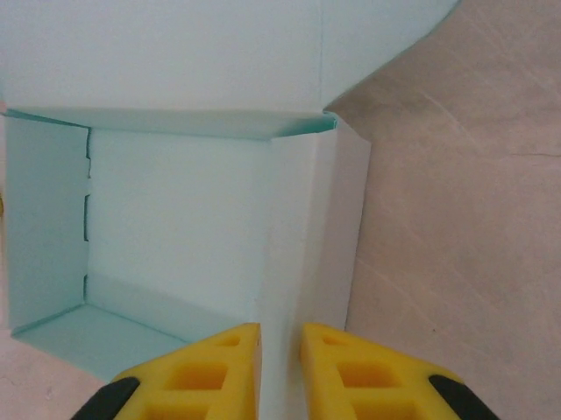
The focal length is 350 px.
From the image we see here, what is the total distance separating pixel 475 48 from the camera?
10.7 centimetres

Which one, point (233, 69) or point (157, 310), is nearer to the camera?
point (233, 69)

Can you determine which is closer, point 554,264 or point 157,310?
point 554,264

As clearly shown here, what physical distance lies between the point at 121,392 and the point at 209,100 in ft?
0.258

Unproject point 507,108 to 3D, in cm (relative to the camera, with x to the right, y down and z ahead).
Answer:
(7.1, -3.2, 10.5)

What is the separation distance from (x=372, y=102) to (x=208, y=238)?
0.291 ft

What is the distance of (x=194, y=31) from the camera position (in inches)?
4.01

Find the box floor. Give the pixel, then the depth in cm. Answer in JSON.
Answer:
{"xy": [175, 227], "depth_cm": 16.2}

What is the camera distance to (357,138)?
0.107 m

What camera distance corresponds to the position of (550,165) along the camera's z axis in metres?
0.102

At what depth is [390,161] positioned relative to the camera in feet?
0.397

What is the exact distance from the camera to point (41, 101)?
13.7 cm

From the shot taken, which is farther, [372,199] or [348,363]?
[372,199]

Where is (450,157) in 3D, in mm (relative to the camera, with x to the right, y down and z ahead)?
(58, -18, 113)

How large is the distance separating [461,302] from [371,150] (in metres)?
0.061

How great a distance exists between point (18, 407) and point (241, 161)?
0.809 ft

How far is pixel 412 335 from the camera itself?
0.123m

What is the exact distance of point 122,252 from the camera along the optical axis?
0.179 meters
